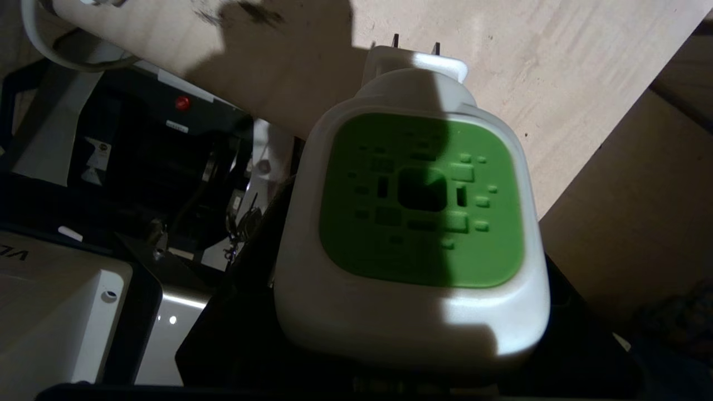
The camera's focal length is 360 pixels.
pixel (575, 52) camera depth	200 mm
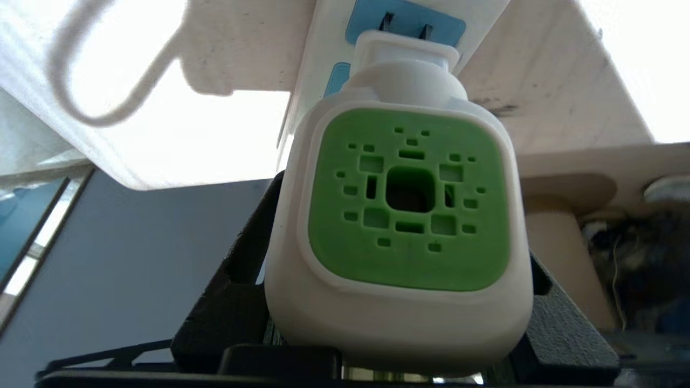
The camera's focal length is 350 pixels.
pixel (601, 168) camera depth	1023 mm
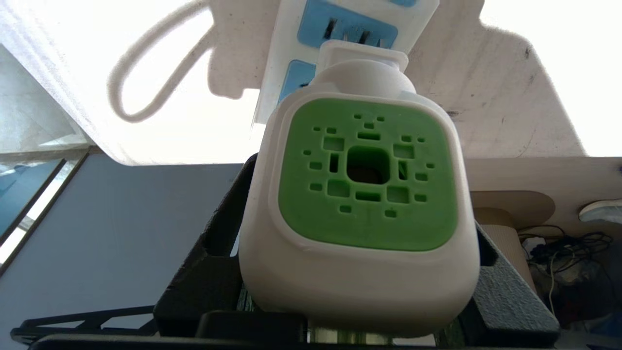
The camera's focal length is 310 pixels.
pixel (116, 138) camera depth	220 mm
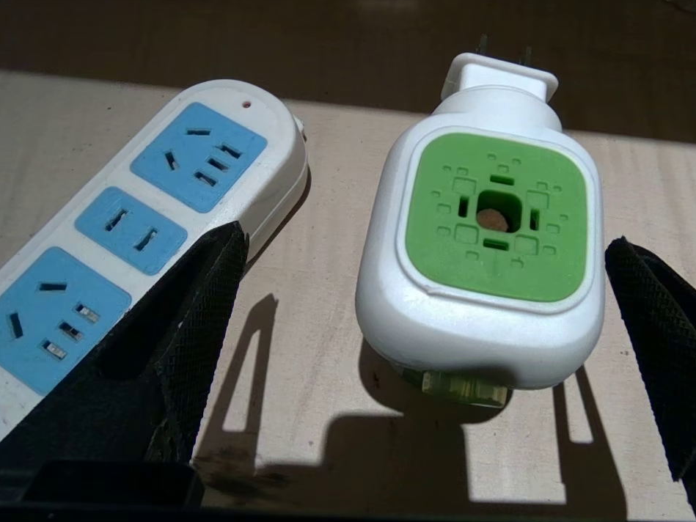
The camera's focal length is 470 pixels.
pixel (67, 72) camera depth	217 mm
